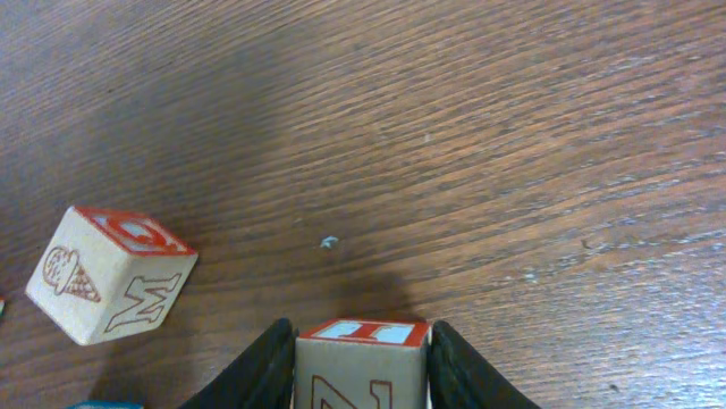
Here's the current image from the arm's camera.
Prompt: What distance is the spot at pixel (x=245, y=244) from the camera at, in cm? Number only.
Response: 13.0

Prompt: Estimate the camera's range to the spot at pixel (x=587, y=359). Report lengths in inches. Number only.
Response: 3.8

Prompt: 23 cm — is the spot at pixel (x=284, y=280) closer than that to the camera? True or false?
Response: true

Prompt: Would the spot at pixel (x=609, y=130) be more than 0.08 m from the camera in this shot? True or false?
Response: true

